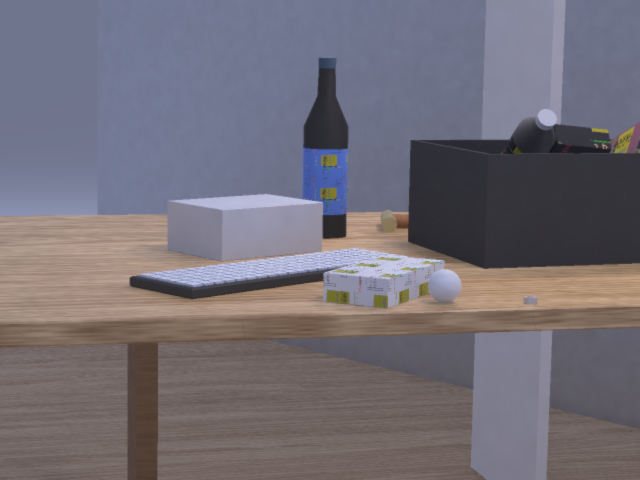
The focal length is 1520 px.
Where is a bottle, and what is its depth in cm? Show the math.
Position in the image: (327, 153)
Endpoints: (323, 238), (327, 58)
Size in pixels = √((327 − 323)² + (238 − 58)²) = 180 px
Real size ≈ 30.1 cm
Distance from the camera = focal length × real size / size in pixels = 1520 × 30.1 / 180 = 254.2 cm
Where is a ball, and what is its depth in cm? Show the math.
Position in the image: (444, 286)
Endpoints: (444, 269), (444, 302)
Size in pixels = 302 − 269 = 33 px
Real size ≈ 4.2 cm
Distance from the camera = focal length × real size / size in pixels = 1520 × 4.2 / 33 = 193.5 cm
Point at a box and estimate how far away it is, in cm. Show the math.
Position in the image: (244, 226)
Endpoints: (168, 232), (322, 222)
Size in pixels = √((322 − 168)² + (232 − 222)²) = 154 px
Real size ≈ 24.1 cm
Distance from the camera = focal length × real size / size in pixels = 1520 × 24.1 / 154 = 237.9 cm
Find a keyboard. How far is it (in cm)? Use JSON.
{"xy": [250, 274], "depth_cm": 205.4}
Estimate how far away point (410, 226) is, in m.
2.52
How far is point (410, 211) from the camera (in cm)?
252.2
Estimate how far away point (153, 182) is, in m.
6.90
